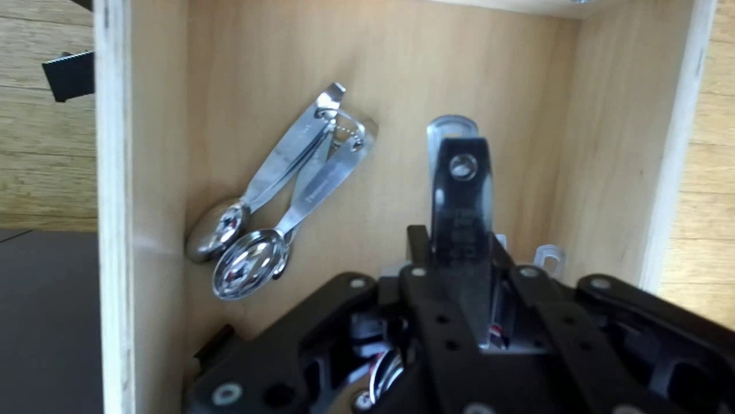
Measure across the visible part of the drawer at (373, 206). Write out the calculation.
Actual size ≈ 26.3 cm
Opposite edges: (99, 206), (674, 206)
Apparent size = 674 − 99 = 575 px
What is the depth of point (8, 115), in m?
0.853
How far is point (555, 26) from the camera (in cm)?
27.5
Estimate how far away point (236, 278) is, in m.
0.253
